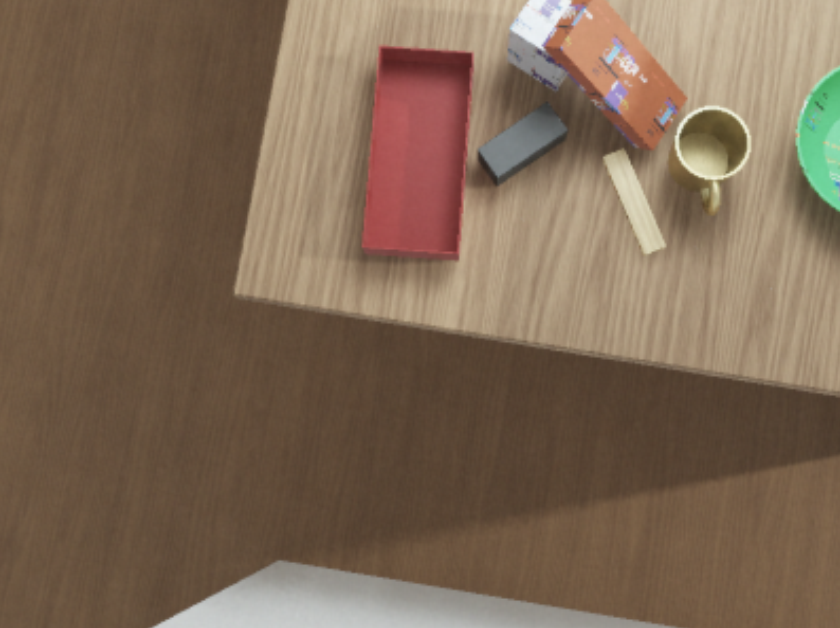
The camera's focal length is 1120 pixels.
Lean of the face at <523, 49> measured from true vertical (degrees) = 1
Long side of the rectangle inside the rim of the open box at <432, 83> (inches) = 8
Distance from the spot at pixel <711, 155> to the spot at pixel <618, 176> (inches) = 4
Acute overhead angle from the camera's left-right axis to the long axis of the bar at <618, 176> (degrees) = 68
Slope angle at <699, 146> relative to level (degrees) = 1
